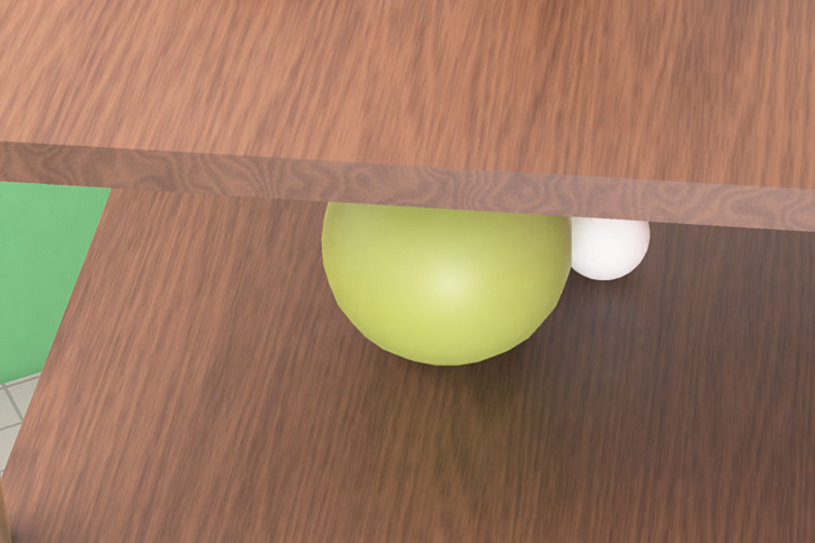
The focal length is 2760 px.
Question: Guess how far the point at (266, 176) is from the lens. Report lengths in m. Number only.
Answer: 0.691

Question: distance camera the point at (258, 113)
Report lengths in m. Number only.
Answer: 0.702

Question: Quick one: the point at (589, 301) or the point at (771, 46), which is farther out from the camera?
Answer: point at (589, 301)

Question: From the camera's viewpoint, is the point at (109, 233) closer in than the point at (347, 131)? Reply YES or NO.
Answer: NO

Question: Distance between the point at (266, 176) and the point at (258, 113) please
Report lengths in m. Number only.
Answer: 0.020

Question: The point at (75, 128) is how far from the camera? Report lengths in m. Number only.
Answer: 0.700

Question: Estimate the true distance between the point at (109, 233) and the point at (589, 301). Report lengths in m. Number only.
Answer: 0.160

